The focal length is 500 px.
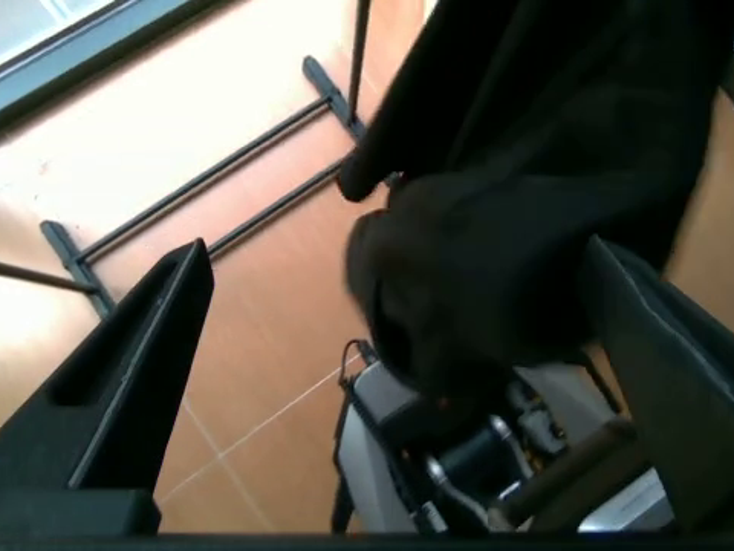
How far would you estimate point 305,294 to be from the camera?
1.192 m

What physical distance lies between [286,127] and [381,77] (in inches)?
11.31

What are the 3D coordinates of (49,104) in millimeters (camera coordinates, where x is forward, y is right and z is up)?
(1236, -794, 427)

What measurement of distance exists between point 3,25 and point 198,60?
0.422m

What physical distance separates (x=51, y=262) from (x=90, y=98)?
1.401ft

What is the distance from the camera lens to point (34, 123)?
1227 mm

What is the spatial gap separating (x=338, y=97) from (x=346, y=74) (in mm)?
91

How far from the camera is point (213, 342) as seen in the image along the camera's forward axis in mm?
1158

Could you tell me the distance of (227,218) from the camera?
1.212 meters

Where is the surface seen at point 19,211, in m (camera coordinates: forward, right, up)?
(1.181, -0.833, 0.152)

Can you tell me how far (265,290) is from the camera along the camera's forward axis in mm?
1188

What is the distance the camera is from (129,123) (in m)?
1.241

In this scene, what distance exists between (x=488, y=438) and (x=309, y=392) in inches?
16.15

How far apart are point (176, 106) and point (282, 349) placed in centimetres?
67.0

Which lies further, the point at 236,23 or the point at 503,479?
the point at 236,23

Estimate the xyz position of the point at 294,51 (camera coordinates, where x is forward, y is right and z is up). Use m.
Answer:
(1.307, -0.190, 0.587)

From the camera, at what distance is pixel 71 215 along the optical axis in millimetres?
1185

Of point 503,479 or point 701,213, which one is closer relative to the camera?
point 503,479

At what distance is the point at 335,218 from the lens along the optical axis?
4.041 ft

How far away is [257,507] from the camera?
1092 millimetres
